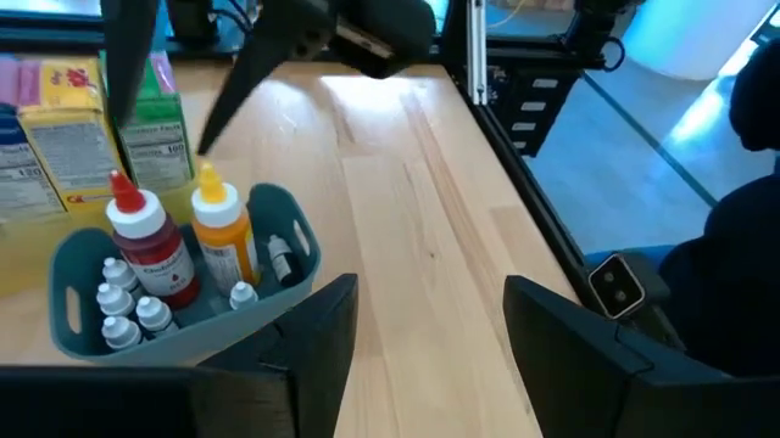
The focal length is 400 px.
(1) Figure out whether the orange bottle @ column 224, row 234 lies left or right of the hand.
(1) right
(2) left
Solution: 2
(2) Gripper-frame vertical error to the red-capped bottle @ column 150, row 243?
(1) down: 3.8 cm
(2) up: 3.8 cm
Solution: 1
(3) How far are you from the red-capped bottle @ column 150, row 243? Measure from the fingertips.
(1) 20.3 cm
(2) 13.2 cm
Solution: 1
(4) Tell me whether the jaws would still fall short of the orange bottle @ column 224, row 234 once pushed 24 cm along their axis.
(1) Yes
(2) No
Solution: 2
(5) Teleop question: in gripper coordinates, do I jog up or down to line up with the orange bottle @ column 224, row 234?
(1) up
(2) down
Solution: 2
